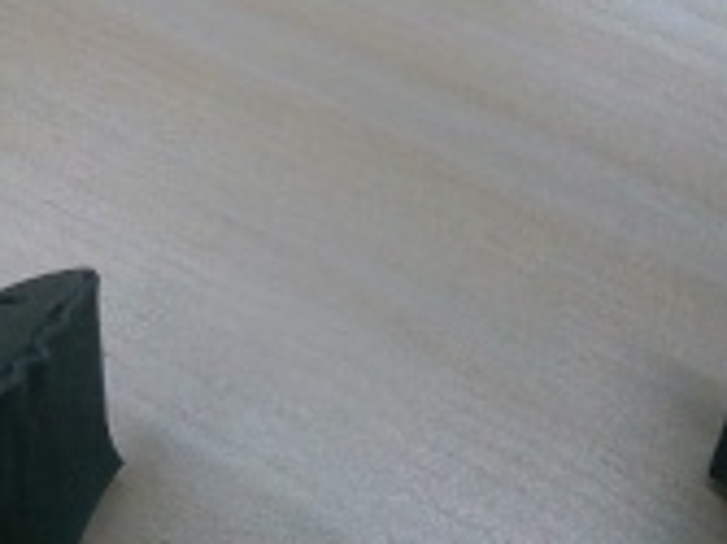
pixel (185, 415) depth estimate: 11 cm
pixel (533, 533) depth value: 11 cm
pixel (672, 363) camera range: 12 cm
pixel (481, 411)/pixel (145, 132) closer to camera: Pixel (481, 411)
